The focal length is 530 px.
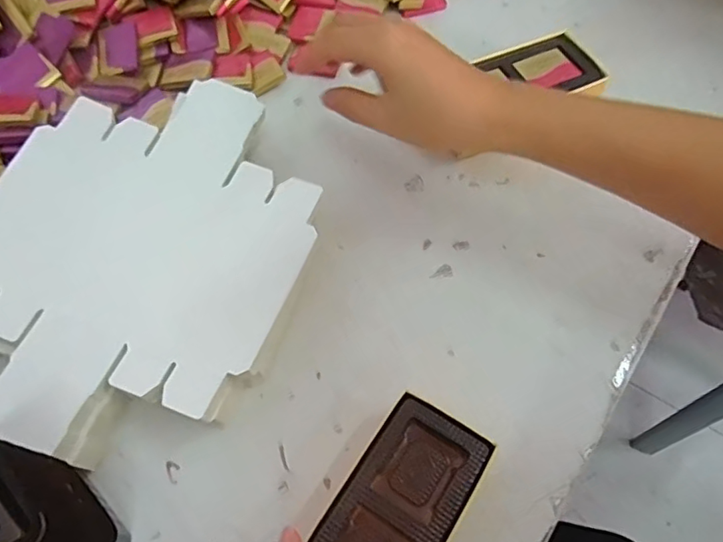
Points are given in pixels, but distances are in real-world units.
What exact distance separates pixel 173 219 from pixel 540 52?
0.943ft

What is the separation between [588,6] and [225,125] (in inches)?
13.00

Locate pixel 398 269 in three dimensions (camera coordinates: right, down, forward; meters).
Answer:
(0.024, 0.000, 0.351)

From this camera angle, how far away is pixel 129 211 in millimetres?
326

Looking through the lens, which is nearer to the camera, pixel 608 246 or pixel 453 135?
pixel 453 135

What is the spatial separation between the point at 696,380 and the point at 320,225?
101.6cm

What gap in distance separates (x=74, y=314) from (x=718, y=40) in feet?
1.728

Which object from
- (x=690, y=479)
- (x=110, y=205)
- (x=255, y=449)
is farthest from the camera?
(x=690, y=479)

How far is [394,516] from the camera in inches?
9.93

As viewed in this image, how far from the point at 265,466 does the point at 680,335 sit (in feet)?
3.392

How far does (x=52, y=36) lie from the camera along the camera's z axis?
1.323ft

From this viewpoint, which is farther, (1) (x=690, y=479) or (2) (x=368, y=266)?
(1) (x=690, y=479)

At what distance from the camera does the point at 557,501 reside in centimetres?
28.0

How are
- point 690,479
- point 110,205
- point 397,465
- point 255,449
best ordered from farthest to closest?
point 690,479 > point 110,205 > point 255,449 > point 397,465

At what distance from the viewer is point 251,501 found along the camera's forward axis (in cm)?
27.7

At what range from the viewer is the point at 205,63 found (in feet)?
1.335

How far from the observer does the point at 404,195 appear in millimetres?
379

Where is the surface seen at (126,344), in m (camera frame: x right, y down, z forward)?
(-0.130, 0.041, 0.287)

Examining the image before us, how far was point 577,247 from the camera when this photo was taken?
358mm

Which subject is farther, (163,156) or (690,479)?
(690,479)

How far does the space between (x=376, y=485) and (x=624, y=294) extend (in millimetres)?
200

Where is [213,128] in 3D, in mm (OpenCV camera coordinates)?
(-97, -91, 351)

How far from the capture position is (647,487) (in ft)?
3.172
